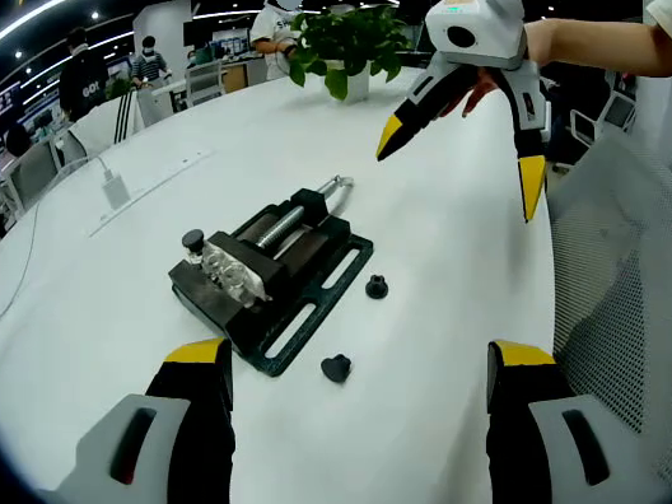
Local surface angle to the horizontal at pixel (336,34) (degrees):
69
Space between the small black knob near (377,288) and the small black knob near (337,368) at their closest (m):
0.059
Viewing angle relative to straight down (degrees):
45
